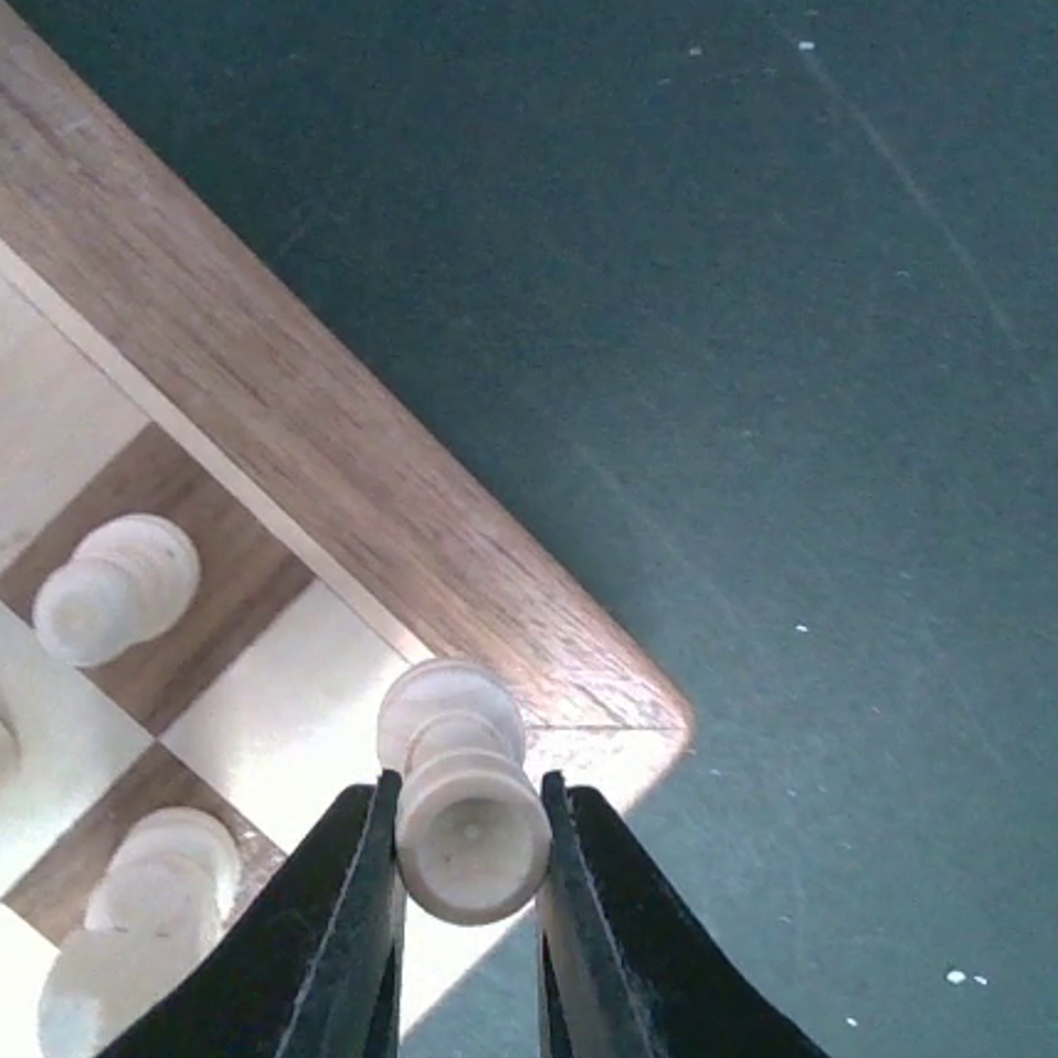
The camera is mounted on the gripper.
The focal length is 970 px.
The pawn at (450, 728) measures 0.011 m across.
